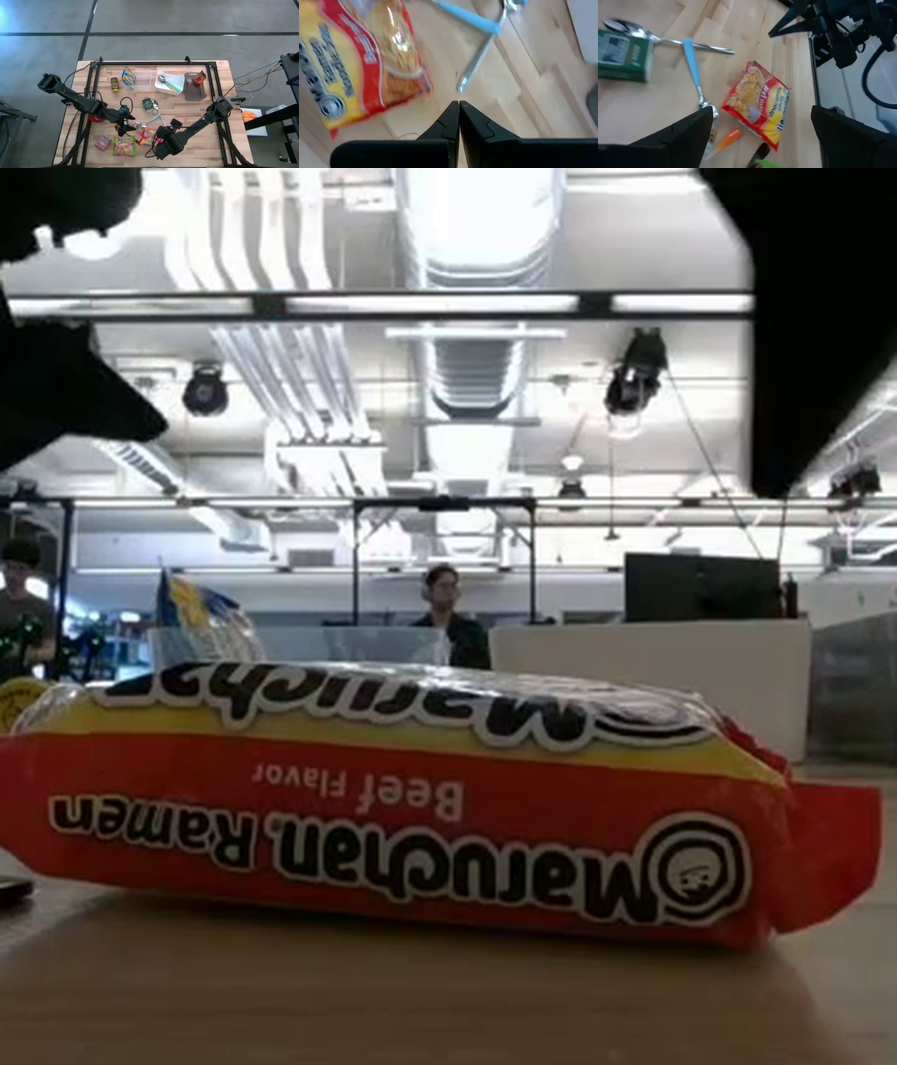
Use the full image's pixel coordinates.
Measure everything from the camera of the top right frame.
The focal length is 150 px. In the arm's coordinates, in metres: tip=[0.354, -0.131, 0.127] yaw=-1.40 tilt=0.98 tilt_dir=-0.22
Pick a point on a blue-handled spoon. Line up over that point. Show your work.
Blue-handled spoon: pixel (694, 74)
Going straight down, the gripper lands at: (708, 142)
Gap right in the image ~ -0.039 m
Gap up in the image ~ 0.100 m
Image right, in the arm's axes = (cos(yaw), sin(yaw)) = (cos(-1.40), sin(-1.40)) = (0.170, -0.985)
Image up, in the arm's axes = (-sin(yaw), cos(yaw)) = (0.985, 0.170)
Move = gap right * image right + gap up * image up = -0.039 * (0.170, -0.985) + 0.100 * (0.985, 0.170) = (0.092, 0.055) m
Target = tip + move = (0.354, -0.131) + (0.092, 0.055) = (0.446, -0.076) m
Distance to move = sqrt(0.092**2 + 0.055**2) = 0.107 m
Lined up before the move (within 0.02 m)? 0.107 >= 0.02, so no
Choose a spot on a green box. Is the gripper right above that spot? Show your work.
Green box: pixel (621, 56)
Going straight down, the gripper lands at: (708, 142)
Gap right in the image ~ -0.127 m
Gap up in the image ~ 0.085 m
Image right, in the arm's axes = (cos(yaw), sin(yaw)) = (cos(-1.40), sin(-1.40)) = (0.170, -0.985)
Image up, in the arm's axes = (-sin(yaw), cos(yaw)) = (0.985, 0.170)
Move = gap right * image right + gap up * image up = -0.127 * (0.170, -0.985) + 0.085 * (0.985, 0.170) = (0.062, 0.140) m
Target = tip + move = (0.354, -0.131) + (0.062, 0.140) = (0.416, 0.009) m
Distance to move = sqrt(0.062**2 + 0.140**2) = 0.153 m
Lined up (within 0.02 m)? 0.153 >= 0.02, so no
